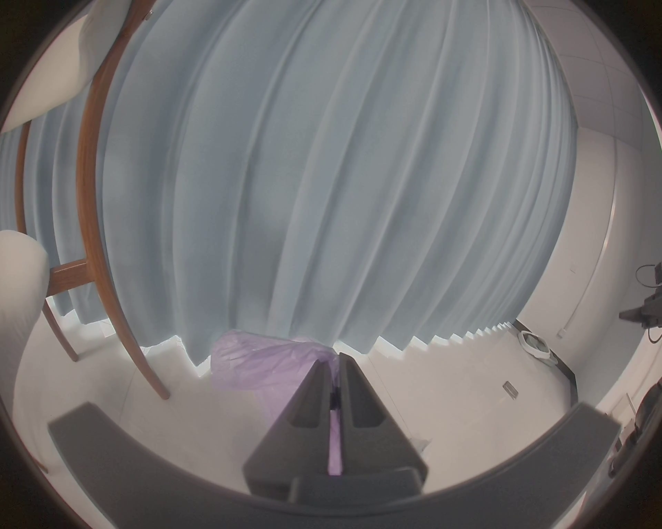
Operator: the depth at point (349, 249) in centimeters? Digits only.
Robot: 42.1
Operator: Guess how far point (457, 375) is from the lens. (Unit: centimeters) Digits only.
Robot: 66.1
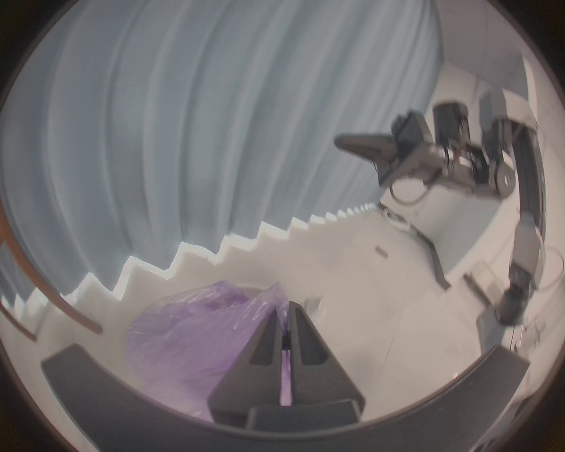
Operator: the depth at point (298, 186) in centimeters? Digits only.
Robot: 65.6
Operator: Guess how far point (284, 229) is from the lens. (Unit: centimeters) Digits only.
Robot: 78.2
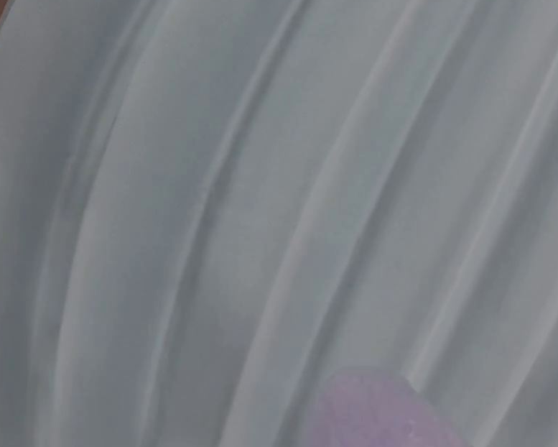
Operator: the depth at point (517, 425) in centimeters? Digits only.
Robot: 49.9
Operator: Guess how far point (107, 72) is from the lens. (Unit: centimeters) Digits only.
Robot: 45.6
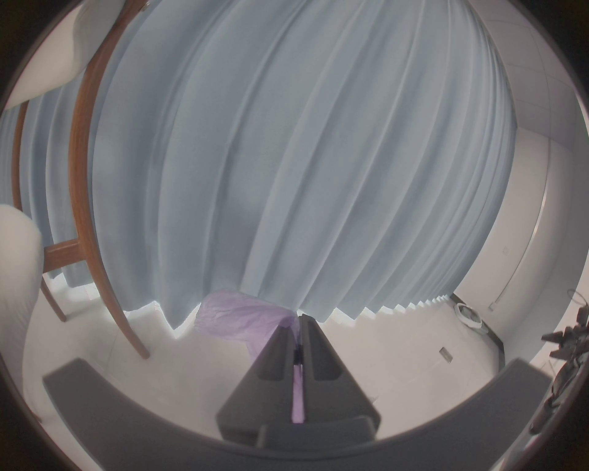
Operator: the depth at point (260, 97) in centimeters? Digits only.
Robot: 26.6
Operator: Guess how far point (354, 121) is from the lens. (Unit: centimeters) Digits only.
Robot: 32.7
